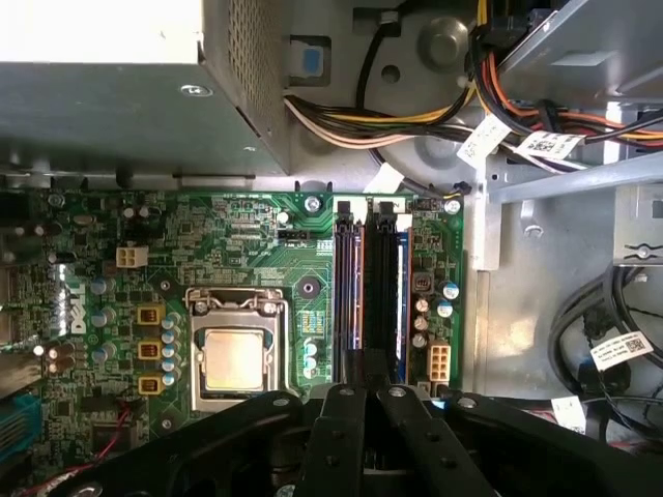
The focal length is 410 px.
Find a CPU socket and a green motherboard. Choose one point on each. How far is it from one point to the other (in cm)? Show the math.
CPU socket: at (240, 325), depth ≈ 21.1 cm
Green motherboard: at (173, 305), depth ≈ 21.3 cm
Offset in the image plane ≈ 3.7 cm
Depth offset = 21.3 - 21.1 = 0.2 cm
Total distance = sqrt(offset in the image plane^2 + depth offset^2) = sqrt(3.7^2 + 0.2^2) = 3.7 cm
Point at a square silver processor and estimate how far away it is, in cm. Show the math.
Position in the image: (233, 367)
Edges: (233, 329), (233, 390)
Size in pixels = 390 - 329 = 61 px
Real size ≈ 3.3 cm
Depth = focal length * real size / size in pixels = 410 * 3.3 / 61 = 22.2 cm
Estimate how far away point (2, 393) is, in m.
0.202
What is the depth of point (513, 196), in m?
0.189
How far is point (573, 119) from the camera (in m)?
0.209
